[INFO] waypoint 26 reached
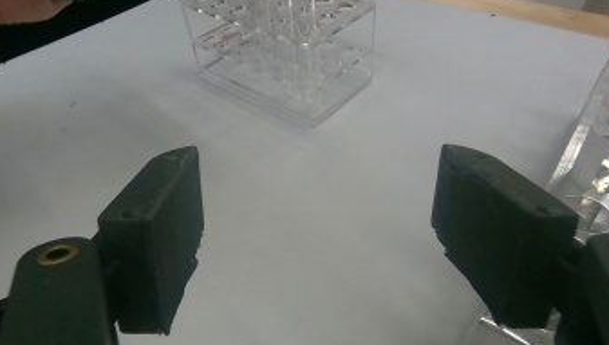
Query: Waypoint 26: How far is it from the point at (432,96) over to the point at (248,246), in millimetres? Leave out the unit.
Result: 205
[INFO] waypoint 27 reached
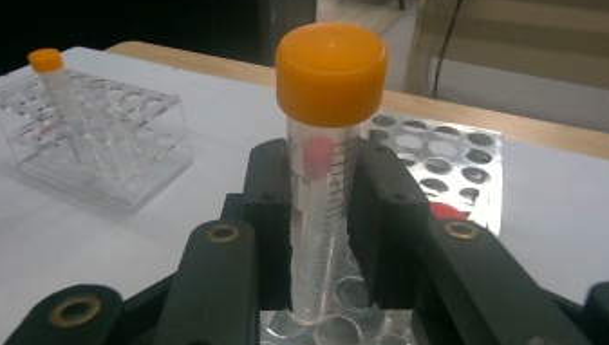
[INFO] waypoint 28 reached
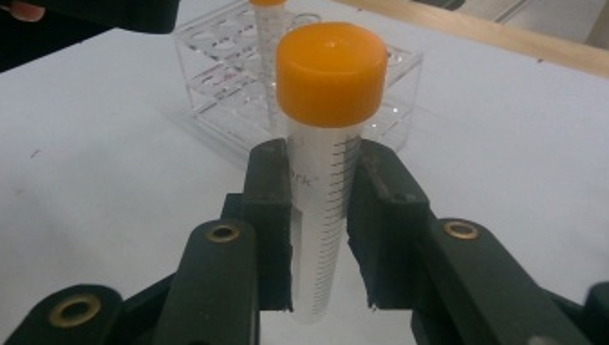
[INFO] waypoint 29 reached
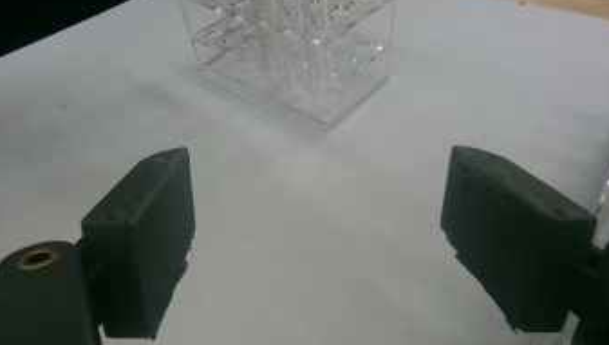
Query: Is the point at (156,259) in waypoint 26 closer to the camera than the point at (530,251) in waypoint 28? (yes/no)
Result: Yes.
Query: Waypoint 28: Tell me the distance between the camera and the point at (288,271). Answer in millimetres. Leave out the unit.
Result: 81
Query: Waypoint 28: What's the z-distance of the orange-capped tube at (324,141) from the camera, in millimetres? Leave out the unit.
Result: 80
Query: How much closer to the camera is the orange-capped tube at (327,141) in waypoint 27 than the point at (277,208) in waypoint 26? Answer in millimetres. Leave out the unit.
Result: 181
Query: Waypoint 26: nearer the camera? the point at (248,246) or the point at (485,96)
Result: point at (248,246)
